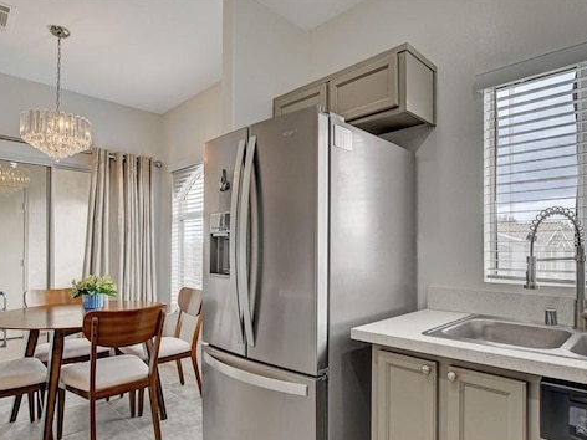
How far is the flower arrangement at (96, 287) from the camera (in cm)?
286.7
